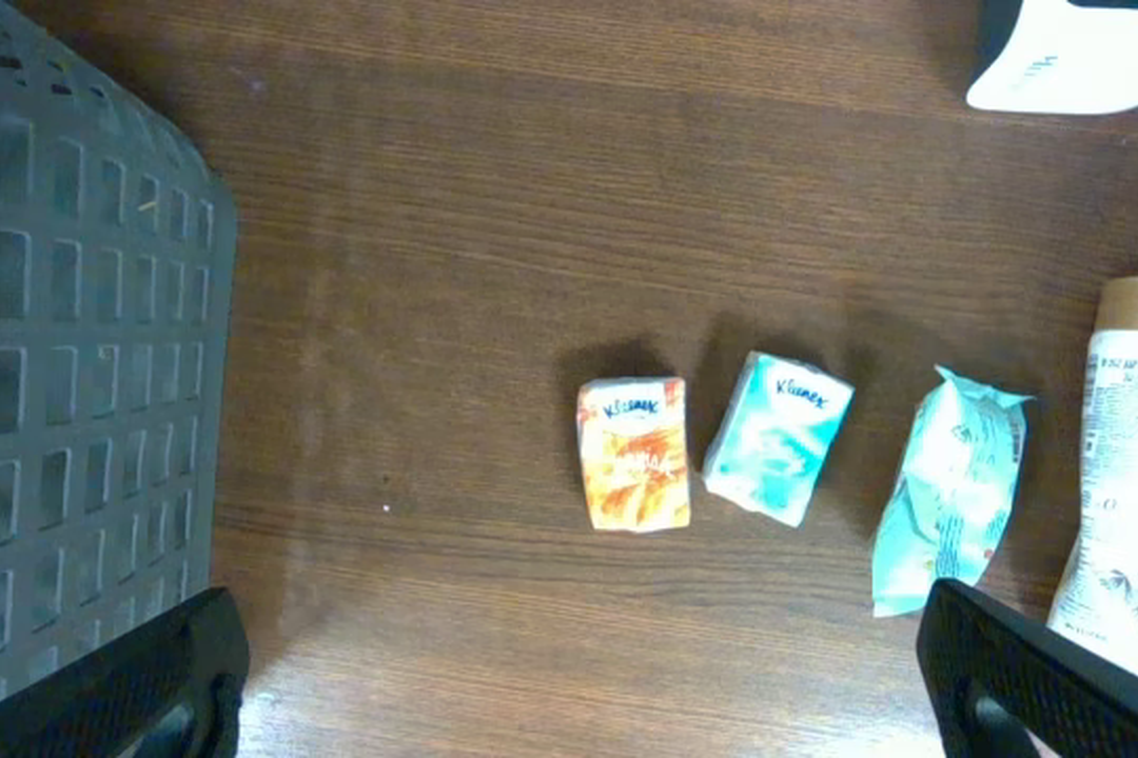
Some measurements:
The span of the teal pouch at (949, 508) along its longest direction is 113 millimeters.
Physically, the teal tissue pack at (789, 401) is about 78 millimeters in length.
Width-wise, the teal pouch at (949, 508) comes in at 58 millimeters.
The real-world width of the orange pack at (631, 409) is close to 52 millimeters.
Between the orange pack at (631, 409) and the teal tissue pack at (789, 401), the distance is 78 millimeters.
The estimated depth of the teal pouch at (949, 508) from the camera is 324 millimeters.
